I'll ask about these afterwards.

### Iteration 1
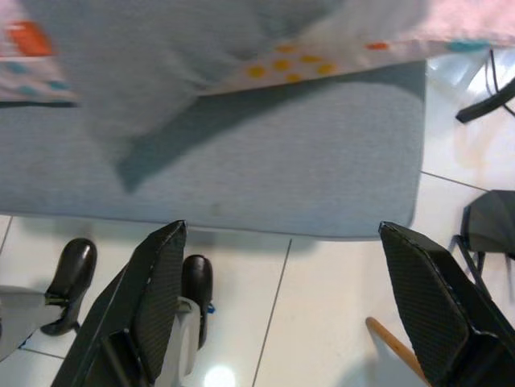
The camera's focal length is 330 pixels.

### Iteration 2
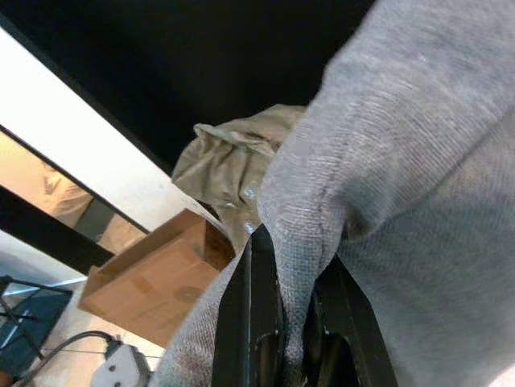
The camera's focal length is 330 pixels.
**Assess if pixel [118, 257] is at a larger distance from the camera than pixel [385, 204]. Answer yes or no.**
Yes

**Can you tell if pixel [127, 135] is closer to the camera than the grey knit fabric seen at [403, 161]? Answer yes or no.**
No

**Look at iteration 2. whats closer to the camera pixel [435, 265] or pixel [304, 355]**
Pixel [304, 355] is nearer.

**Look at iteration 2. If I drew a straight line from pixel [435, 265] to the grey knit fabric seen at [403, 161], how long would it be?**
About 0.050 metres apart.

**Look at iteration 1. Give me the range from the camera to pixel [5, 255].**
Maybe 0.664 metres.

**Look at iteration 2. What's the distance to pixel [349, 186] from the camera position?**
The camera is 0.071 metres from pixel [349, 186].

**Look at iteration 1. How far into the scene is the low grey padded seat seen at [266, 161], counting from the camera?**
I'd say 0.320 metres.

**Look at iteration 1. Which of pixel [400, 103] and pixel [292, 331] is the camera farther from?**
It's pixel [292, 331].

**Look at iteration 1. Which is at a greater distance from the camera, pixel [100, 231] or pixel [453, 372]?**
That's pixel [100, 231].

